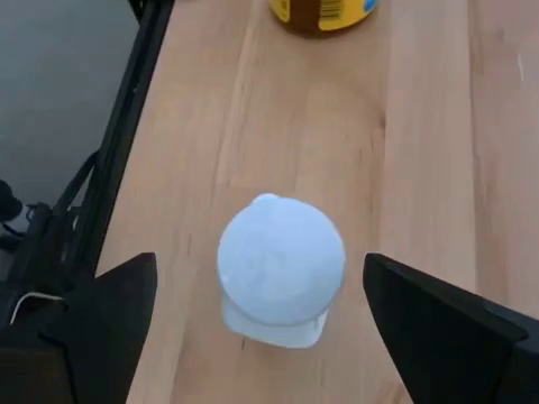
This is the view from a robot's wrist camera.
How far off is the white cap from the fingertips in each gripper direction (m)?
0.005 meters to the right, 0.004 meters up and 0.004 meters forward

